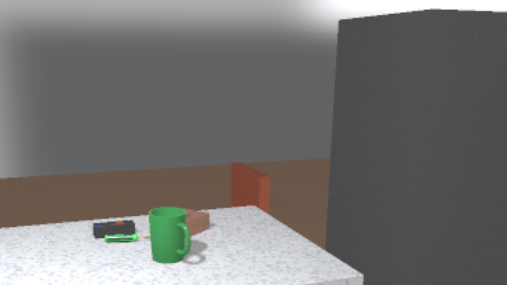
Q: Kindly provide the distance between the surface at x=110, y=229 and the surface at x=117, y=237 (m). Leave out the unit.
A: 0.05
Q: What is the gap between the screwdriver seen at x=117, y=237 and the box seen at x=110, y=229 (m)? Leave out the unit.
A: 0.02
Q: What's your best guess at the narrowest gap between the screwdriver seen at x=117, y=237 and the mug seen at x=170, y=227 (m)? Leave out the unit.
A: 0.07
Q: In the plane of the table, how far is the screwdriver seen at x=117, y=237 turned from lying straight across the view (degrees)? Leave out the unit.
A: 11
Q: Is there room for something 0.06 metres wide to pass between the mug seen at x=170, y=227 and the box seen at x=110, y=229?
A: yes
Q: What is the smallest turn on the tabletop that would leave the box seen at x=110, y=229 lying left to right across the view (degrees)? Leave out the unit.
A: 24
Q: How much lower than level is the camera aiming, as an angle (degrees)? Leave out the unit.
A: 9
